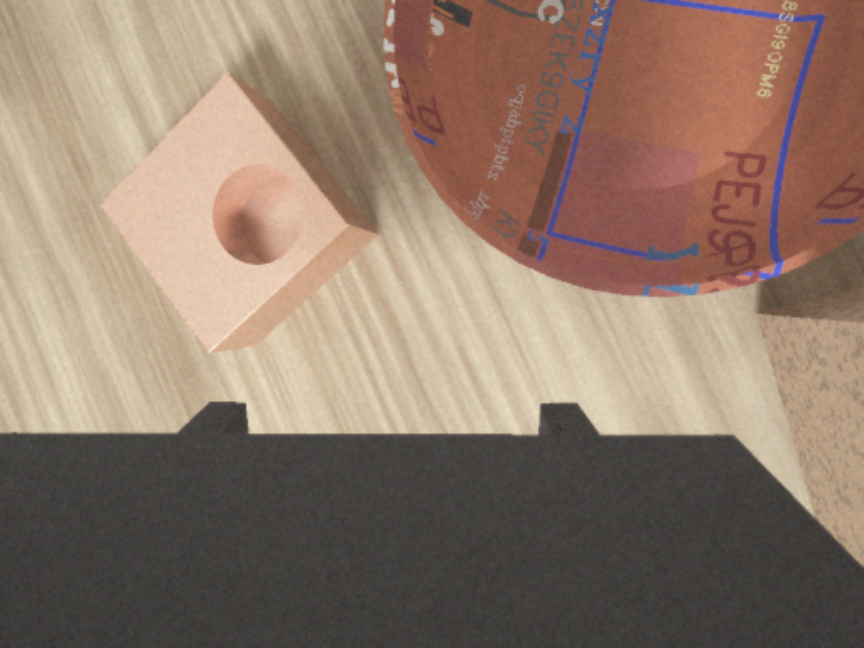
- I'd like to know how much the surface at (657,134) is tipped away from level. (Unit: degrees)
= 0
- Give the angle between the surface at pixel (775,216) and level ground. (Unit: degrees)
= 43
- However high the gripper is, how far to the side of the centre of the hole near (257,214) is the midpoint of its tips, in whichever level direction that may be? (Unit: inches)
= 3.2
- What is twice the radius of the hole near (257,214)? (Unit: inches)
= 1.3
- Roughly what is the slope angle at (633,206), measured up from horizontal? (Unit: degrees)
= 33
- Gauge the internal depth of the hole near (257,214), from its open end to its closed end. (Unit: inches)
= 0.7
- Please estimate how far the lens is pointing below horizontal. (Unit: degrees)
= 77
